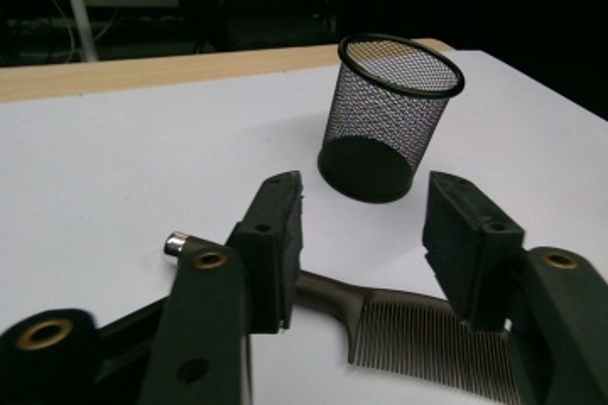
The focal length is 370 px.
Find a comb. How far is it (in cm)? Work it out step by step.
Location: (411, 341)
Edges: (401, 373), (421, 296)
Span in pixels = sqrt((421 - 401)**2 + (373 - 296)**2) = 80 px
Physical span ~ 4.6 cm
Distance = focal length * physical span / span in pixels = 370 * 4.6 / 80 = 21.3 cm
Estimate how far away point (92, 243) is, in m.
0.21
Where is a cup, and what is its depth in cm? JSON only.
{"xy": [387, 139], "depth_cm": 24.8}
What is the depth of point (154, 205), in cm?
23.9
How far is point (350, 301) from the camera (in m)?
0.20
